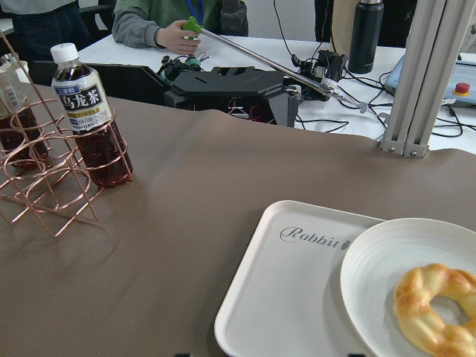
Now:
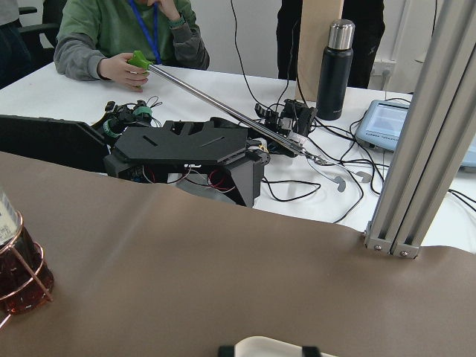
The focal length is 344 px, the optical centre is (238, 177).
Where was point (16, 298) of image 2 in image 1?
[107, 173]
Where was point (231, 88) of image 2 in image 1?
[271, 50]
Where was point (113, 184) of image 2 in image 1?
[172, 111]
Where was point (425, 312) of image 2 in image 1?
[427, 192]
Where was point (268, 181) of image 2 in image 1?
[301, 121]
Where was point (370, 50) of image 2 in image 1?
[405, 16]
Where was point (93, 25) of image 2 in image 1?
[146, 0]
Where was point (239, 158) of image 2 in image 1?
[276, 91]
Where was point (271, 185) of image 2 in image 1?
[304, 123]
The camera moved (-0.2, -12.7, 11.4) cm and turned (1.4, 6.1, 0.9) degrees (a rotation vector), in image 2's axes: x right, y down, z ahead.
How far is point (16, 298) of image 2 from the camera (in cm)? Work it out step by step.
Match in image 1: (107, 173)
Lens distortion: small
Without the rotation = (107, 173) rotated by (-1.4, -6.1, -0.9) degrees = (63, 184)
Shift in y = 184 - 298 = -114 px
Pixels from centre = 184 - 177 = 7 px
Depth = (focal length * move down - pixels from centre * move ahead) / shift = (344 * (-12.7) - 7 * 11.4) / (-114) = (-4368.8 - 79.8) / (-114) = -4448.6 / (-114) = 39.0 cm
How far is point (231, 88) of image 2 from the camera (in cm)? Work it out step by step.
Match in image 1: (271, 50)
Lens distortion: small
Without the rotation = (271, 50) rotated by (-1.4, -6.1, -0.9) degrees = (232, 60)
Shift in y = 60 - 88 = -28 px
Pixels from centre = 60 - 177 = -117 px
Depth = (focal length * move down - pixels from centre * move ahead) / shift = (344 * (-12.7) - (-117) * 11.4) / (-28) = (-4368.8 - (-1333.8)) / (-28) = -3035 / (-28) = 108.4 cm
